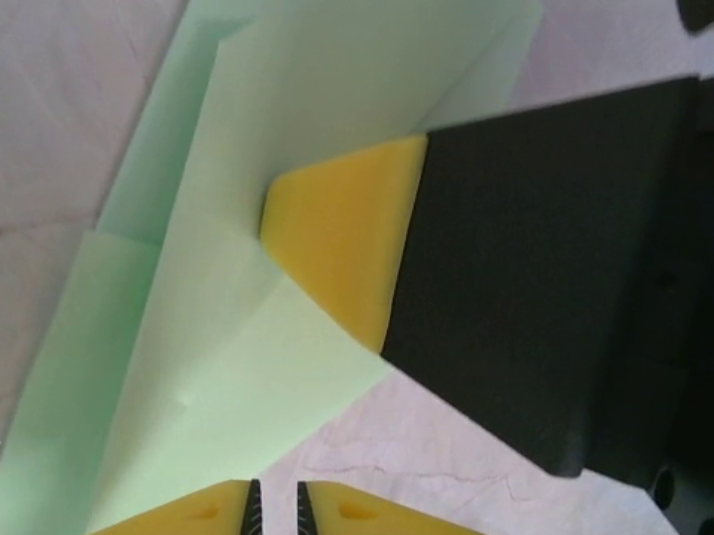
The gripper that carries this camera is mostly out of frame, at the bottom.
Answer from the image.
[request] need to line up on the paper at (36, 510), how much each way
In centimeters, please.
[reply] left by 4.5 centimetres, down by 1.3 centimetres
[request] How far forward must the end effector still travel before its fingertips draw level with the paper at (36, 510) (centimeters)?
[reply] 1.1 centimetres
